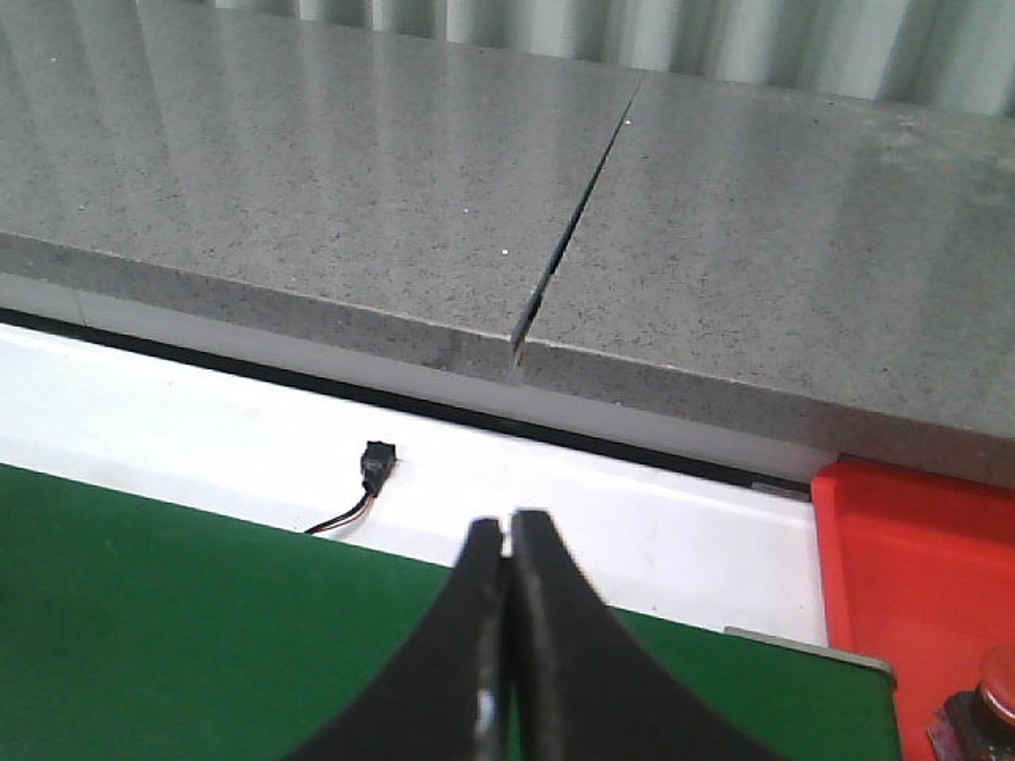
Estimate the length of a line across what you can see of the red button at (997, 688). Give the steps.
Real size ≈ 3.0 cm
Edges: (997, 647), (997, 714)
Size in the image = 714 − 647 = 67 px
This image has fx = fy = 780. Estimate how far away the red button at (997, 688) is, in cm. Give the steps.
Distance = focal length × real size ÷ size in the image = 780 × 3.0 ÷ 67 = 34.9 cm
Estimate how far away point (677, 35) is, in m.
0.98
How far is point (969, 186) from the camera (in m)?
0.76
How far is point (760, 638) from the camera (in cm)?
37.3
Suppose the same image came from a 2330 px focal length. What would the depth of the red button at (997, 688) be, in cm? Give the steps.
Distance = focal length × real size ÷ size in the image = 2330 × 3.0 ÷ 67 = 104.3 cm
